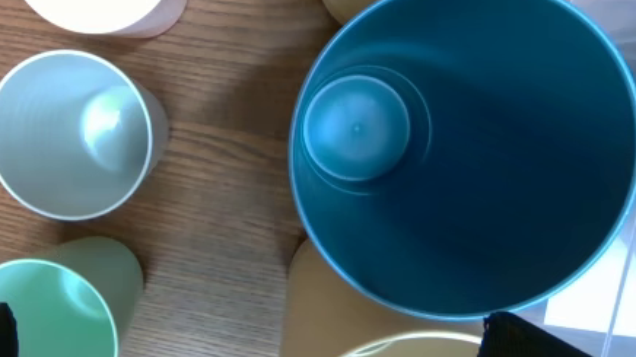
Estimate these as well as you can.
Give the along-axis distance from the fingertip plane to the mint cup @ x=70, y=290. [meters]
Approximately 0.165 m.
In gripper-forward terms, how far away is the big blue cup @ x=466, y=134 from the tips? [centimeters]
12.6 cm from the fingertips.
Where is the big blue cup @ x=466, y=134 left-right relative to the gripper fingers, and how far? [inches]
It's 3.8 in to the right.
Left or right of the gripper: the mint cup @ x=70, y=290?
I'm going with left.
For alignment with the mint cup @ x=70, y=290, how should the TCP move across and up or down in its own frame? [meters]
It's 0.117 m to the left and 0.137 m down in the gripper's frame.
